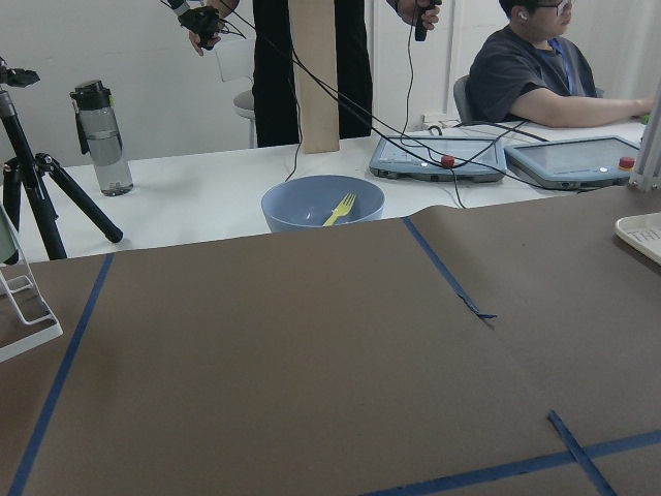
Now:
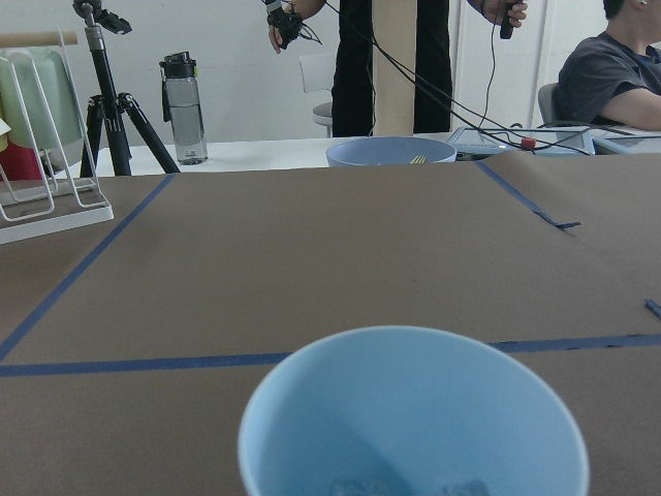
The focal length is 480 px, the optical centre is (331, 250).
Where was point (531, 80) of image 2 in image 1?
[445, 55]
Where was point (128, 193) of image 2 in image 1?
[70, 290]
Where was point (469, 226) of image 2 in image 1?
[403, 320]
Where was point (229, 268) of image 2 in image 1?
[193, 401]
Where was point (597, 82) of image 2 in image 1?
[506, 82]
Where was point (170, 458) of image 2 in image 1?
out of view
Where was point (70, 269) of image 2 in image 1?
[35, 417]
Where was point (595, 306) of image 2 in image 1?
[510, 422]
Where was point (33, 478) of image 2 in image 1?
out of view
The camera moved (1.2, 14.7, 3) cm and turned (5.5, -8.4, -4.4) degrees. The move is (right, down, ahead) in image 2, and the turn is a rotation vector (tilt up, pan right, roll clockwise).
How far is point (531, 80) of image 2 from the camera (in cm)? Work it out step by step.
Same point in image 1: (445, 55)
Lens distortion: small
Corrected for the turn = (445, 55) rotated by (-5.5, 8.4, 4.4) degrees = (531, 111)
Parallax in y = 111 - 80 = 31 px
Pixels from centre = 111 - 250 = -139 px
Depth = (focal length * move down - pixels from centre * move ahead) / parallax = (480 * 14.7 - (-139) * 3) / 31 = (7056 - (-417)) / 31 = 7473 / 31 = 241.1 cm
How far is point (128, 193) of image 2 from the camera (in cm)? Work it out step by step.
Same point in image 1: (70, 290)
Lens distortion: small
Corrected for the turn = (70, 290) rotated by (-5.5, 8.4, 4.4) degrees = (149, 316)
Parallax in y = 316 - 193 = 123 px
Pixels from centre = 316 - 250 = 66 px
Depth = (focal length * move down - pixels from centre * move ahead) / parallax = (480 * 14.7 - 66 * 3) / 123 = (7056 - 198) / 123 = 6858 / 123 = 55.8 cm
